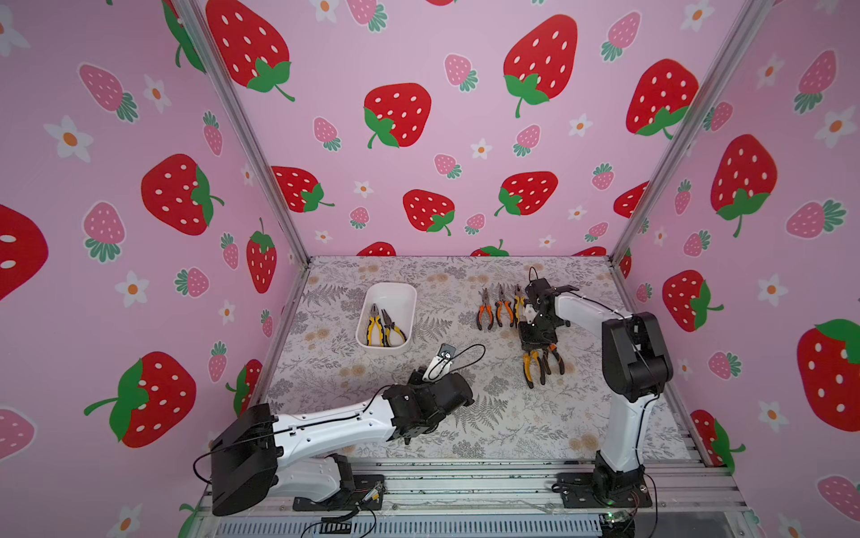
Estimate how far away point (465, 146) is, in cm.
95.3
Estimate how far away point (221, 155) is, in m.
0.813
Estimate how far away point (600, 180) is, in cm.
103.1
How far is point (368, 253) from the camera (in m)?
1.261
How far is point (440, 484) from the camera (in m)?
0.771
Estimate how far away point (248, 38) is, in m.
0.750
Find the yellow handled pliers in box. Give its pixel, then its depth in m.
(518, 298), 1.096 m
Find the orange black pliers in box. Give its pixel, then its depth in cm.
(498, 305), 108.8 cm
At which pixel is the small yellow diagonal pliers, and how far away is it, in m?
(390, 325), 1.034 m
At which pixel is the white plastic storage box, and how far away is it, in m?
(399, 298), 1.096 m
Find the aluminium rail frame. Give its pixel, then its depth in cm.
(424, 496), 75.7 cm
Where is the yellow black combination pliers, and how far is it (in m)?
(375, 316), 1.050 m
